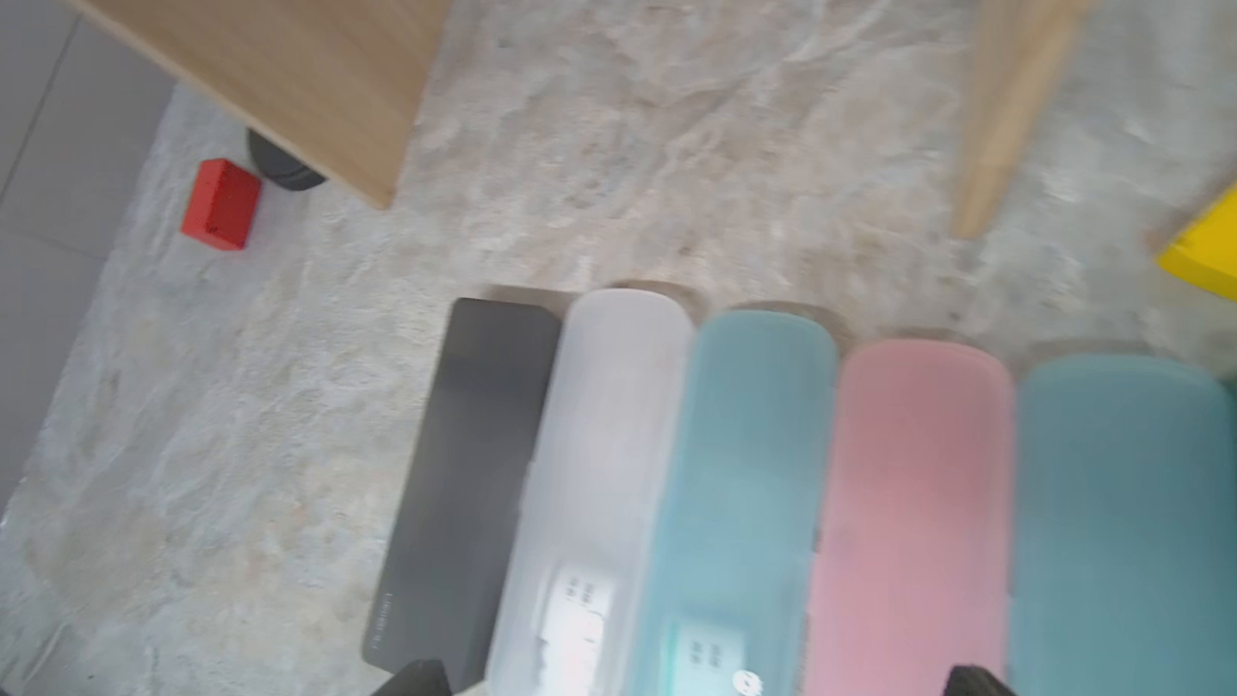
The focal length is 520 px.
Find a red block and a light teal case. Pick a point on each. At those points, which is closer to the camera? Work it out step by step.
Red block: at (227, 189), depth ≈ 40.7 cm
Light teal case: at (717, 653), depth ≈ 24.9 cm
Comparison: 24.9 < 40.7
Answer: light teal case
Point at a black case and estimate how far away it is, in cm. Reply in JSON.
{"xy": [444, 569], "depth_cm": 28.5}
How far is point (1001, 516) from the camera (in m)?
0.228
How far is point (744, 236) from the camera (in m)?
0.297
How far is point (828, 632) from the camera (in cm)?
24.1
